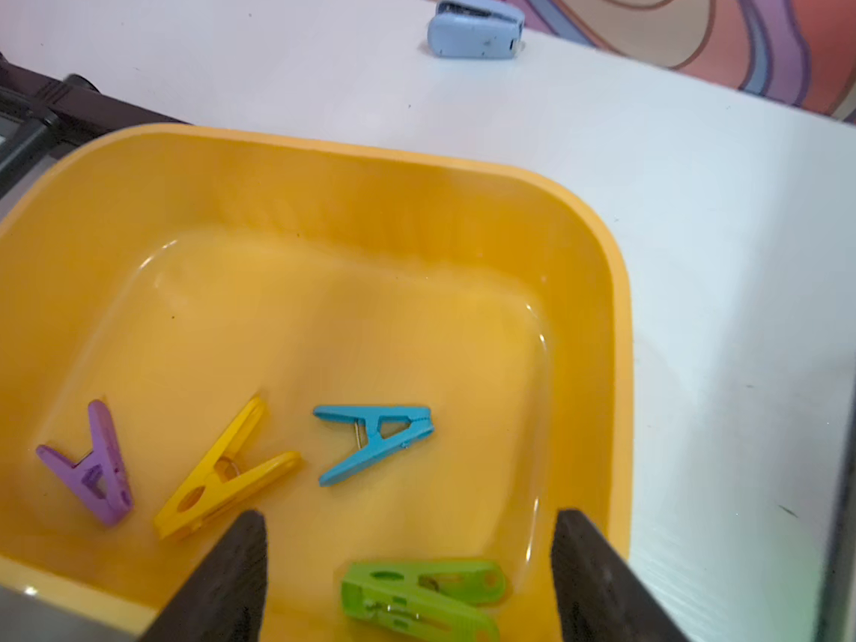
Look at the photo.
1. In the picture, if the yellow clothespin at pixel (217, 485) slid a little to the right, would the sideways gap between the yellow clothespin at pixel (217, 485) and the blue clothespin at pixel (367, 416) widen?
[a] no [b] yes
a
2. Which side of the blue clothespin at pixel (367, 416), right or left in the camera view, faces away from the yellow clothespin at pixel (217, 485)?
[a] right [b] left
a
